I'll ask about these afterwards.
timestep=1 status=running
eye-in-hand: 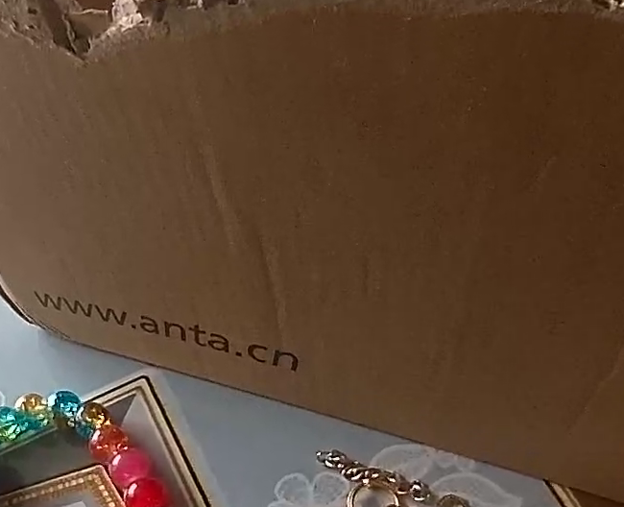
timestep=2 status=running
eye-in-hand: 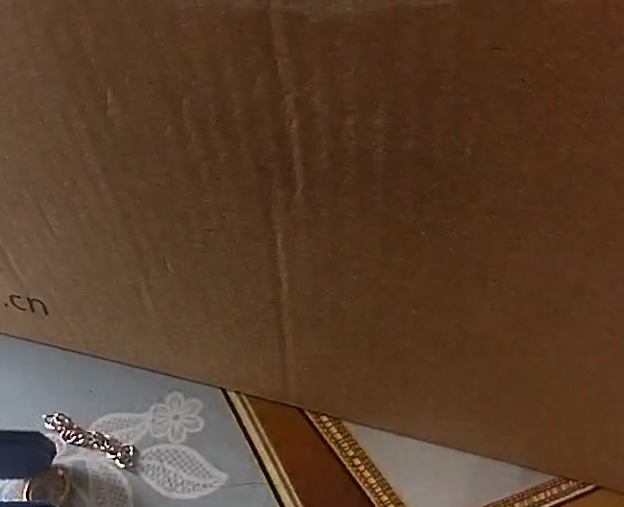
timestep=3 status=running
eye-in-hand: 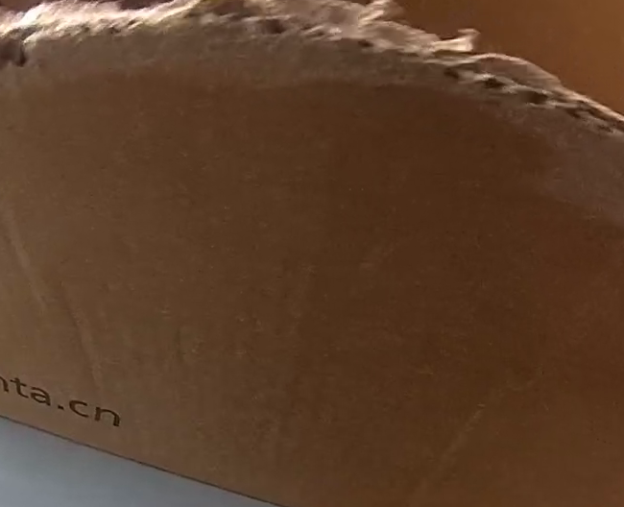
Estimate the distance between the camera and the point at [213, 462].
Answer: I'd say 11.1 cm.
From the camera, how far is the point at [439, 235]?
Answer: Roughly 6.0 cm.
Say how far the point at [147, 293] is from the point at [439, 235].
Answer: It's about 4.1 cm.
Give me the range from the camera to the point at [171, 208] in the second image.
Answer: Looks like 8.7 cm.
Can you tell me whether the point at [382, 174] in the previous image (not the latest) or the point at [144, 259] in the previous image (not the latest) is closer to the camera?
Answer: The point at [382, 174] in the previous image (not the latest) is nearer.
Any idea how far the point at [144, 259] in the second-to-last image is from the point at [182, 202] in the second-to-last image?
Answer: About 1.8 cm, straight-line.
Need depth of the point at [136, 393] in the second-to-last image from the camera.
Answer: It's 12.5 cm away.
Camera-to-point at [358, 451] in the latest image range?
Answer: That's 9.5 cm.
